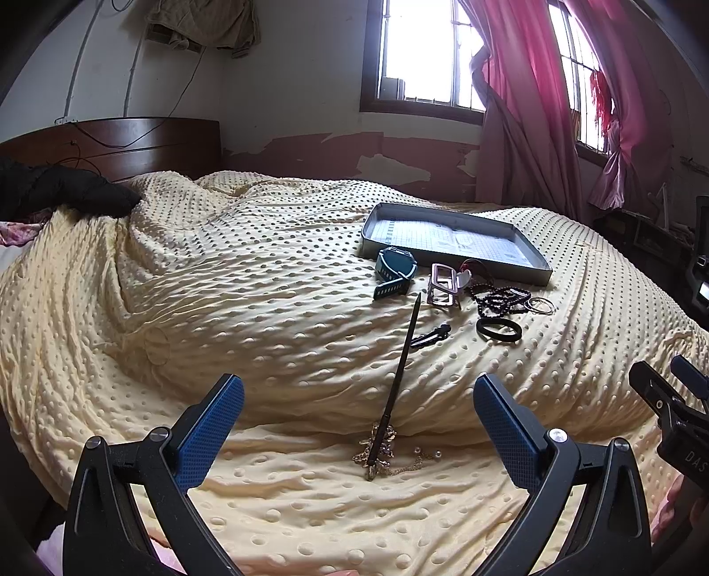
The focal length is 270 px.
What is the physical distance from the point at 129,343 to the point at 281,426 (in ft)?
0.760

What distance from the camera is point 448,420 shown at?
21.7 cm

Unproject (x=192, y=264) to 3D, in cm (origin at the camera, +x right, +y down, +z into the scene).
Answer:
(-23.5, -5.0, 34.0)

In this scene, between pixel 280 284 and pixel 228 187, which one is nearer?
pixel 280 284

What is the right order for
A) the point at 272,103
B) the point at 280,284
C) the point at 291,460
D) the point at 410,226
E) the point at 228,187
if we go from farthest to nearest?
the point at 272,103 > the point at 228,187 > the point at 410,226 > the point at 280,284 > the point at 291,460

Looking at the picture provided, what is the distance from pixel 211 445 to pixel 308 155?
4.936ft

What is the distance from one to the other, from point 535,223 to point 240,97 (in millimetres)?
1653

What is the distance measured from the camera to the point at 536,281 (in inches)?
15.60

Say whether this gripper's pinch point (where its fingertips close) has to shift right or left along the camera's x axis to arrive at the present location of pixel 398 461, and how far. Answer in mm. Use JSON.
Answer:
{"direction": "right", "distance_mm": 37}

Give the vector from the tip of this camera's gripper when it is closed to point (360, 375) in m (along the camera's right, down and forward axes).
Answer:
(0.004, 0.033, 0.104)

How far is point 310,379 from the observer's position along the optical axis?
0.233 meters

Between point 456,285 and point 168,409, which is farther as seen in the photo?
point 456,285

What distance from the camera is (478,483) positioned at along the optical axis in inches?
6.78

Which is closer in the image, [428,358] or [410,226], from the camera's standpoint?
[428,358]

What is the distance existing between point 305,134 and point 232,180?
2.079 feet

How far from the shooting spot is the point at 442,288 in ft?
1.017

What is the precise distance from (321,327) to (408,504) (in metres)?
0.178

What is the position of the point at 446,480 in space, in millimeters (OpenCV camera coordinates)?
(74, 149, 178)

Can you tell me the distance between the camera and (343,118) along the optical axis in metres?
1.192

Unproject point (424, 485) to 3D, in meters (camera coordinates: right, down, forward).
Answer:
(0.054, 0.148, 0.173)

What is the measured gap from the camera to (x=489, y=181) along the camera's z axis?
112.4cm

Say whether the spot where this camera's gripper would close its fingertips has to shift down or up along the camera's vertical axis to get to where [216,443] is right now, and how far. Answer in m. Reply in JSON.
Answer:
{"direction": "down", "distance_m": 0.017}

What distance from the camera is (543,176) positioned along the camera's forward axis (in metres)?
1.019

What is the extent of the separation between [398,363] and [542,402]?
0.155 m

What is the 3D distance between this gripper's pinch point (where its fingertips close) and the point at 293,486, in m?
0.124

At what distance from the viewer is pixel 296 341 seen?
249mm

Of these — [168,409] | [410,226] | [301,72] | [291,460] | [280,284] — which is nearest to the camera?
[291,460]
